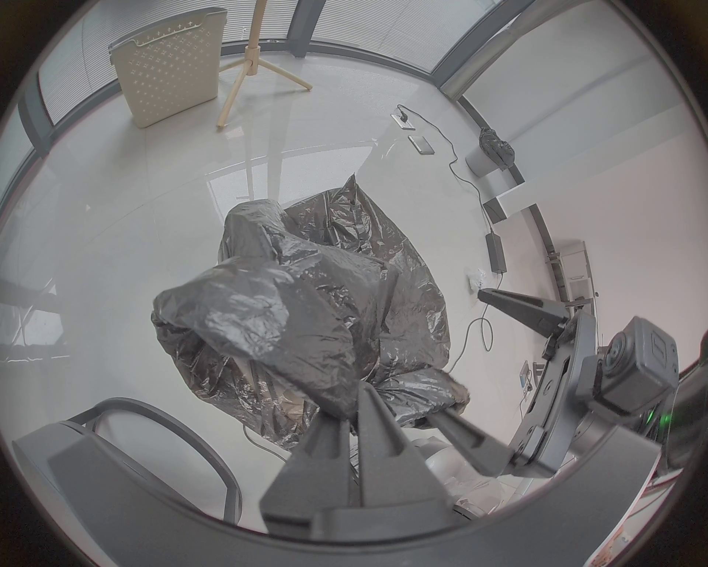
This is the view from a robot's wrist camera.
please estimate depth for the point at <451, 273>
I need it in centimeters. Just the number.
68.4
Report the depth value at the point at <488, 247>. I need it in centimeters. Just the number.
84.6
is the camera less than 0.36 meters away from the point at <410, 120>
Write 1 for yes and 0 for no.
0
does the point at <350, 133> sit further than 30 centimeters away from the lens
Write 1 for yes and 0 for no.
1
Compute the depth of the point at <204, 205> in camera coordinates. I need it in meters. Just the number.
0.391
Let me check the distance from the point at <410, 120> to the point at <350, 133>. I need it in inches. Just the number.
19.6
